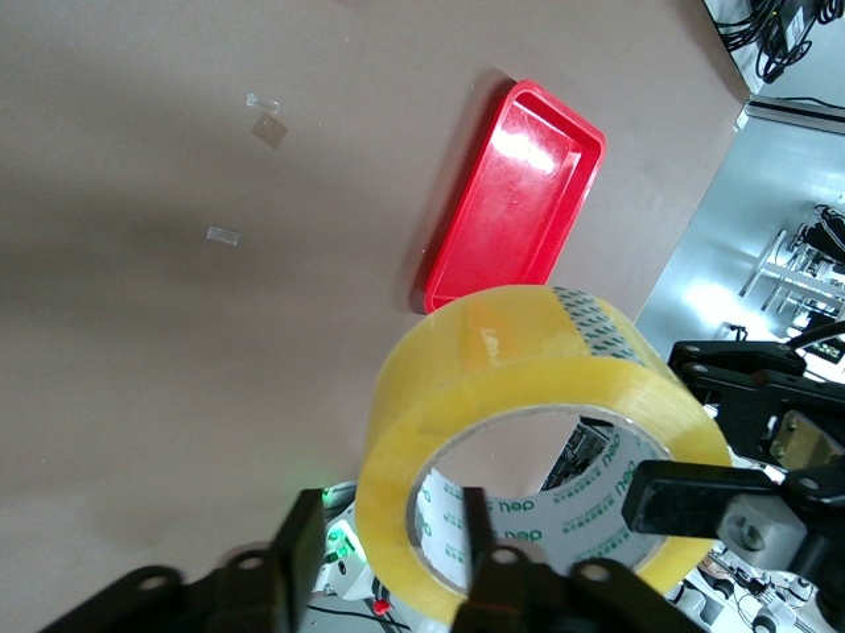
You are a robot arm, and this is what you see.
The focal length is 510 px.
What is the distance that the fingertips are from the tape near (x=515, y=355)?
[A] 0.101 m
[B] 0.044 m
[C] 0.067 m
C
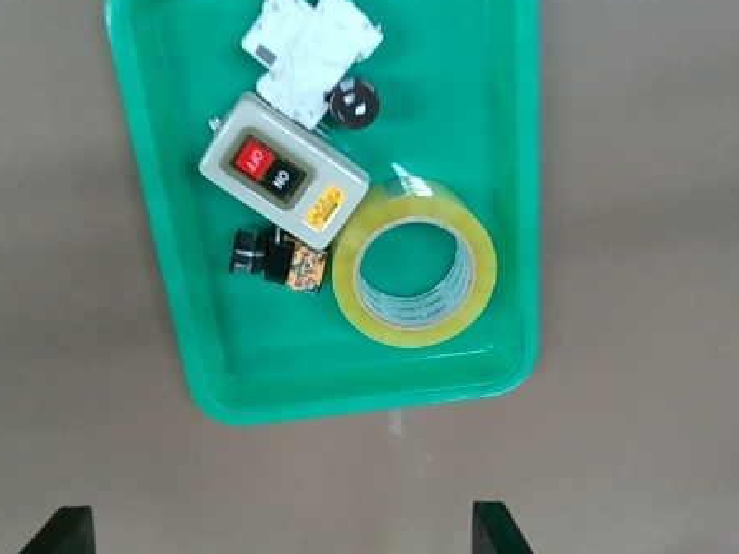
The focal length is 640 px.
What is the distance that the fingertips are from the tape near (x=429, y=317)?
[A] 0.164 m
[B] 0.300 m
B
